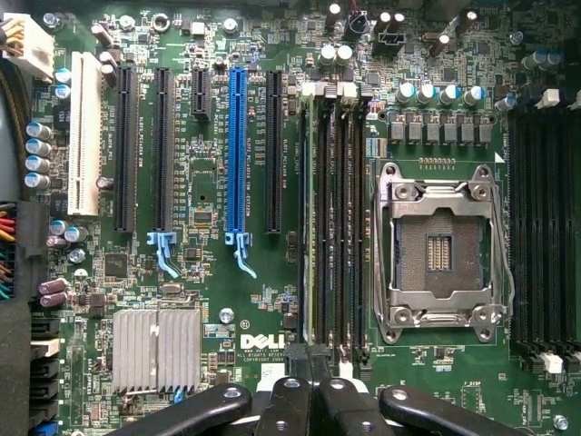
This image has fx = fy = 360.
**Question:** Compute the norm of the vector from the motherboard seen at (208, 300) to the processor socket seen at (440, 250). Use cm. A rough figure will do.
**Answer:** 14

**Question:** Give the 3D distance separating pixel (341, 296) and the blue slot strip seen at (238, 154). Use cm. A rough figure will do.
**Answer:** 10

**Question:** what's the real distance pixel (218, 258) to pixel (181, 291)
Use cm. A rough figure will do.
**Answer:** 3

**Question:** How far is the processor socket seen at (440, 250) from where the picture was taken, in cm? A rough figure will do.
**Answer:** 21

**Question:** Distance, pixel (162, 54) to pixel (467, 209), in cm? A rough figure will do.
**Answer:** 20

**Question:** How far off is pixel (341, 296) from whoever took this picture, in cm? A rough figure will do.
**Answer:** 20

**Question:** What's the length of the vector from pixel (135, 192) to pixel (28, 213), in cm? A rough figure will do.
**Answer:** 5

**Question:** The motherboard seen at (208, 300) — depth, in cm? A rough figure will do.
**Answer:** 20

